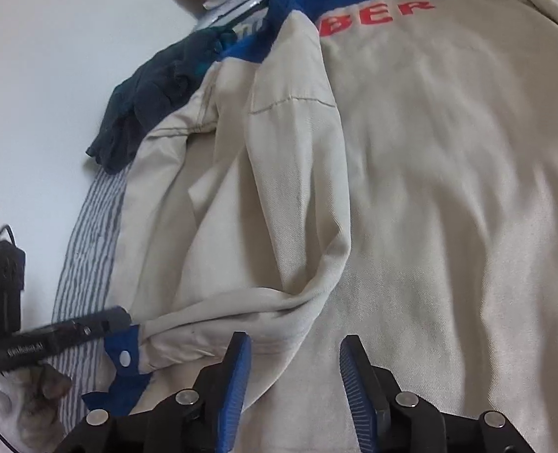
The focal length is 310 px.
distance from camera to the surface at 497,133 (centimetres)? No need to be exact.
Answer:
16 centimetres.
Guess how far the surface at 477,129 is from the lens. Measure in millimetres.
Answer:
169 millimetres.
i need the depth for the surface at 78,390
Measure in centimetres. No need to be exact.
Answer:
30 centimetres.
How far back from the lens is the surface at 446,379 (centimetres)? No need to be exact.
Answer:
12 centimetres.
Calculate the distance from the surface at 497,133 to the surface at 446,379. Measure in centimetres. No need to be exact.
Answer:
16 centimetres.
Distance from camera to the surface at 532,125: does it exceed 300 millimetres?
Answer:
No.
